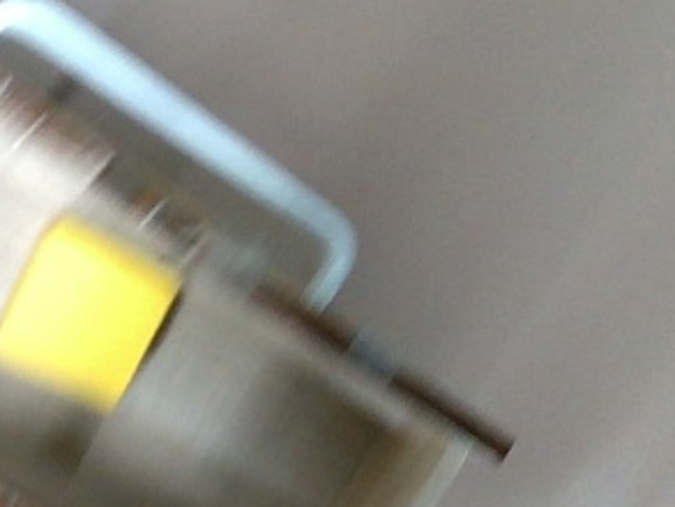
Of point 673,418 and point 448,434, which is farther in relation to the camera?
point 673,418

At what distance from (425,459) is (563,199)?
0.26 meters

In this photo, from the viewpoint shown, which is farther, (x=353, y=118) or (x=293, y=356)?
(x=353, y=118)

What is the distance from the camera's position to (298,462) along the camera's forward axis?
14.74 inches

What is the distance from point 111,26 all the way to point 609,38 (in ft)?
0.96

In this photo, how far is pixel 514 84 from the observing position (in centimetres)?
54.2

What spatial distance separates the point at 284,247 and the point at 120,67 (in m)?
0.13

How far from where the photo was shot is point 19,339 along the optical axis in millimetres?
310

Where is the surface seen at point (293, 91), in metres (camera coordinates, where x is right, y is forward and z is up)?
(-0.025, 0.498, 0.090)

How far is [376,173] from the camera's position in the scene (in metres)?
0.52

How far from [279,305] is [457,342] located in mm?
249

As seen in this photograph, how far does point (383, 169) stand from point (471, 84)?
7.1 centimetres

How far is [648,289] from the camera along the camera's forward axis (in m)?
0.59

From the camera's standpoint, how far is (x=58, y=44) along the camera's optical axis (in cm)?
45.0

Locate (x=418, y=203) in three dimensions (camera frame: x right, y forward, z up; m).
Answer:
(0.045, 0.531, 0.029)

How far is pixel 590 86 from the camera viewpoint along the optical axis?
55.8cm

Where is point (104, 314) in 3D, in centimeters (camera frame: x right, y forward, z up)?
(-8.5, 31.7, -2.2)

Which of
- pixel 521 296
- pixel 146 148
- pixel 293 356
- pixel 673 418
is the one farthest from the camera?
pixel 673 418

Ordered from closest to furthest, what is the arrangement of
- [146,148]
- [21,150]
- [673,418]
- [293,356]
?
[21,150], [293,356], [146,148], [673,418]

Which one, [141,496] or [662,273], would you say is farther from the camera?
[662,273]

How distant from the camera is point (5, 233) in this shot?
0.31 metres

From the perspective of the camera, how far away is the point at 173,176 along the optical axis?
48.1 cm

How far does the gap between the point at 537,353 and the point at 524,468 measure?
73 millimetres
